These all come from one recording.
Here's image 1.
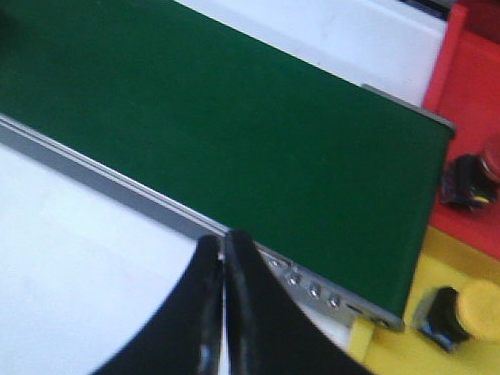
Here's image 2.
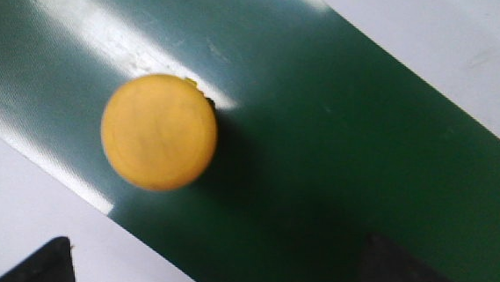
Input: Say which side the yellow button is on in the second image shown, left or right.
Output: left
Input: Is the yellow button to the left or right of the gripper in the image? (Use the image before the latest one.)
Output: right
